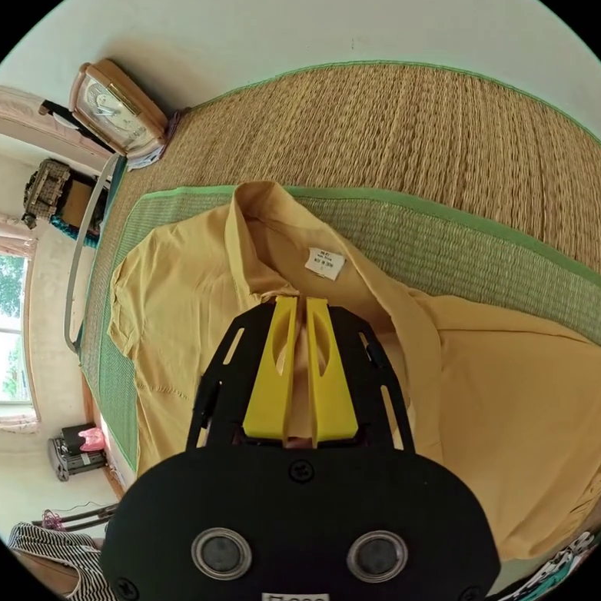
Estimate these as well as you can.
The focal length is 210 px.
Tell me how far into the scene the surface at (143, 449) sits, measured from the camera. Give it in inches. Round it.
12 in
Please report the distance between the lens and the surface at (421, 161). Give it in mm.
146 mm
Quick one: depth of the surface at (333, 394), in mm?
68 mm
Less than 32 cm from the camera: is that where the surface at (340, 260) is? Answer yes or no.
Yes
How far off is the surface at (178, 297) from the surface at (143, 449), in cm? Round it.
33 cm
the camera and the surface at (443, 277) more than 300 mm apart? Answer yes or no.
No
